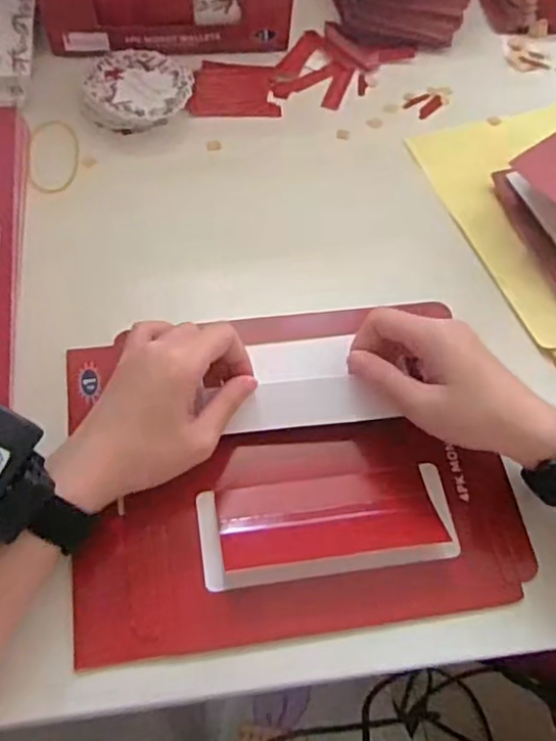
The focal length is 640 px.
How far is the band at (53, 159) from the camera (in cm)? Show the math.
Opposite edges: (54, 120), (54, 194)
Physical span ≈ 5.6 cm
Span in pixels = 194 − 120 = 74 px
Distance = focal length × physical span / span in pixels = 640 × 5.6 / 74 = 48.4 cm
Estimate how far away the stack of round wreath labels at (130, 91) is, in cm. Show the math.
Opposite edges: (81, 91), (193, 91)
Physical span ≈ 8.8 cm
Span in pixels = 193 − 81 = 112 px
Distance = focal length × physical span / span in pixels = 640 × 8.8 / 112 = 50.3 cm
